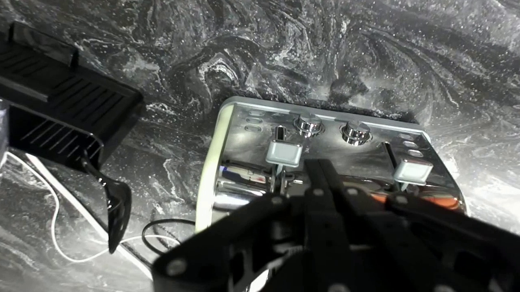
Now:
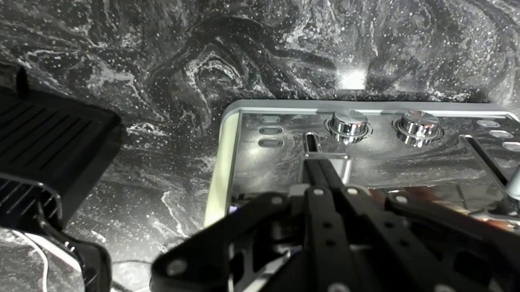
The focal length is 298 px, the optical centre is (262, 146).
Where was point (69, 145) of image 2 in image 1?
[109, 111]
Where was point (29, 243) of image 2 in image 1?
[47, 188]
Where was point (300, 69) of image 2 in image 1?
[282, 80]
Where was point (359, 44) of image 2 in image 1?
[325, 68]
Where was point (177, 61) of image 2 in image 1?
[193, 62]
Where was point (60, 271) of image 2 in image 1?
[67, 215]
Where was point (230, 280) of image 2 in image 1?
on the gripper
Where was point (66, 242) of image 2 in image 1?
[100, 178]
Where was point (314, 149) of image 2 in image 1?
[281, 138]
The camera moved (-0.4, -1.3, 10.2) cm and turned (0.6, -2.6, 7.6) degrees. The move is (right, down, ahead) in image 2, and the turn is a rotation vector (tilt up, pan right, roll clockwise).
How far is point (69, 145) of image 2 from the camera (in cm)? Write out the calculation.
Same point in image 1: (109, 111)
Lens distortion: small
Corrected for the turn = (109, 111) rotated by (-0.6, 2.6, -7.6) degrees = (123, 134)
Disparity in x = 123 - 69 = 54 px
Pixels from centre = 123 - 262 = -139 px
Depth = (focal length * move right - pixels from centre * move ahead) / disparity = (298 * (-0.4) - (-139) * 10.2) / 54 = (-119.2 - (-1417.8)) / 54 = 1298.6 / 54 = 24.0 cm
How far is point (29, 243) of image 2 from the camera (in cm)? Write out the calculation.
Same point in image 1: (47, 188)
Lens distortion: small
Corrected for the turn = (47, 188) rotated by (-0.6, 2.6, -7.6) degrees = (74, 216)
Disparity in x = 74 - 29 = 45 px
Pixels from centre = 74 - 262 = -188 px
Depth = (focal length * move right - pixels from centre * move ahead) / disparity = (298 * (-0.4) - (-188) * 10.2) / 45 = (-119.2 - (-1917.6)) / 45 = 1798.4 / 45 = 40.0 cm
